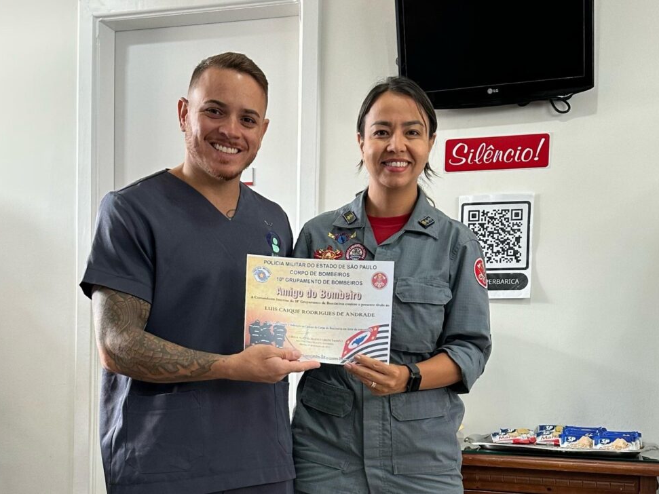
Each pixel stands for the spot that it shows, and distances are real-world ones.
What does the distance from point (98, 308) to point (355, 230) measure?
555 millimetres

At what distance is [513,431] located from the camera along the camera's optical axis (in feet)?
8.13

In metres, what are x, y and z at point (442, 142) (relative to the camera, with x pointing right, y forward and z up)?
(0.40, 2.76, 0.37)

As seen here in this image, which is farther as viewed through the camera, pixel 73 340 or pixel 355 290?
pixel 73 340

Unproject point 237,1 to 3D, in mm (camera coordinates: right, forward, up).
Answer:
(-352, 2968, 941)

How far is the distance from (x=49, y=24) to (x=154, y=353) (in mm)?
2367

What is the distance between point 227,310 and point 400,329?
0.35 m

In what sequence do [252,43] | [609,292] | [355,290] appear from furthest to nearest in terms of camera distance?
[252,43]
[609,292]
[355,290]

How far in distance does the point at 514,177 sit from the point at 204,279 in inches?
58.6

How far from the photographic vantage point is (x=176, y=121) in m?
3.22

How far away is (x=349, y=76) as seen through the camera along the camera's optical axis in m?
2.87

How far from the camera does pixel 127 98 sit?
10.8 ft

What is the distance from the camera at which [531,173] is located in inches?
105

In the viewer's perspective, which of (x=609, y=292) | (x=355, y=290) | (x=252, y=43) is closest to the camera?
(x=355, y=290)

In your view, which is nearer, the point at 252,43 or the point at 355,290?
the point at 355,290

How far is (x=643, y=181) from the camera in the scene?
255cm

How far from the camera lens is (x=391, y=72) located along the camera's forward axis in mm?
2838

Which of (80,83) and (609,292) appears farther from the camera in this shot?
(80,83)

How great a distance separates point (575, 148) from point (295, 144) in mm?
1054

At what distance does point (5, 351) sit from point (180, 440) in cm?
218

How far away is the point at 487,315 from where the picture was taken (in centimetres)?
163

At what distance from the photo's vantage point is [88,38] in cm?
321

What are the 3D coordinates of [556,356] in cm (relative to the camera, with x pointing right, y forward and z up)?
(77, 261, -37)
